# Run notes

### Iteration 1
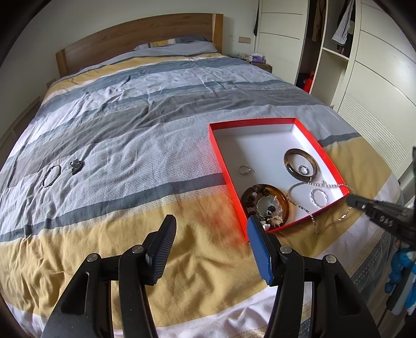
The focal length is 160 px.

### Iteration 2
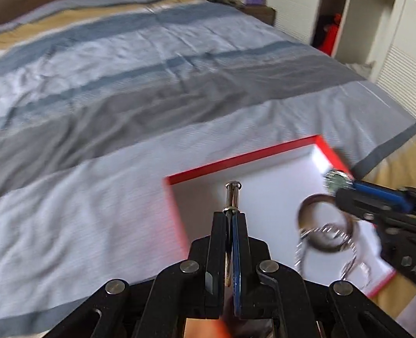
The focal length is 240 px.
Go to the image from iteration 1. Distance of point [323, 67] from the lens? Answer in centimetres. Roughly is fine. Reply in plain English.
Looks like 95 cm.


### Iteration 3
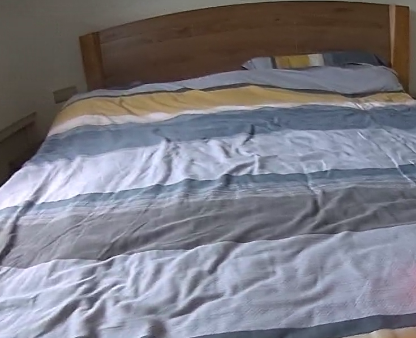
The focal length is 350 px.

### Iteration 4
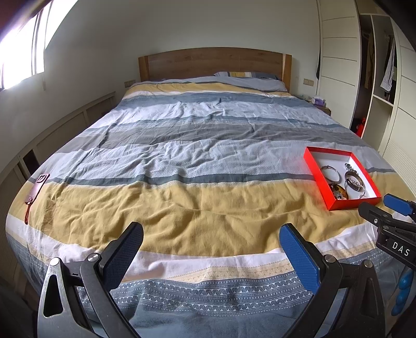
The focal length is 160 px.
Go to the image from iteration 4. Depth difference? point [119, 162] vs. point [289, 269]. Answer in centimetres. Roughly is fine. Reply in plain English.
25 cm.

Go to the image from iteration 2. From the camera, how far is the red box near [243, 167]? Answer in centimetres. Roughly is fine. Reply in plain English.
The red box near [243, 167] sits about 28 cm away.

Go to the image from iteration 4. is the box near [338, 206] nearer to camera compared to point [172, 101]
yep

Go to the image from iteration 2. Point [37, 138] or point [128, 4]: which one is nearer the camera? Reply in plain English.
Point [37, 138] is closer to the camera.

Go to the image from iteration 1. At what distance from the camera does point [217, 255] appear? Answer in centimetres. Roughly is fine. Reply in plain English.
The depth is 18 cm.

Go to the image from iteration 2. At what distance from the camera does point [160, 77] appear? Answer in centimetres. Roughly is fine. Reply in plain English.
Somewhere near 46 cm.

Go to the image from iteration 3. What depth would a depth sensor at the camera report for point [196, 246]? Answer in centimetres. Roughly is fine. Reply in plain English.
Looks like 52 cm.

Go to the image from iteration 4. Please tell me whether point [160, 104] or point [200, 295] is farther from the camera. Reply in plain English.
Point [160, 104] is further away.

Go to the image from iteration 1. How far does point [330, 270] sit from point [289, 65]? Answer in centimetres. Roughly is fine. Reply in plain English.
Close to 178 cm.

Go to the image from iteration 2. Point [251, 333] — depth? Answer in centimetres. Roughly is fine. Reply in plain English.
Around 17 cm.

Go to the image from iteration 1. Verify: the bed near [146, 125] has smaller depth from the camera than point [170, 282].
nope

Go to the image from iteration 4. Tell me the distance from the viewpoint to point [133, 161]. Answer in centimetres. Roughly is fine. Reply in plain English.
That's 41 cm.

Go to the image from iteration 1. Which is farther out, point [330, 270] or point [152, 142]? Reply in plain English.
Point [152, 142] is more distant.

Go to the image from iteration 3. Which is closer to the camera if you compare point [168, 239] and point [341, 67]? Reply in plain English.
Looks like point [168, 239].

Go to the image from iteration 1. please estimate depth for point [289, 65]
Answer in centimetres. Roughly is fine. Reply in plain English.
Approximately 118 cm.

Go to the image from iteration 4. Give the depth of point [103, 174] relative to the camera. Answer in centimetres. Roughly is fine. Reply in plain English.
Somewhere near 37 cm.

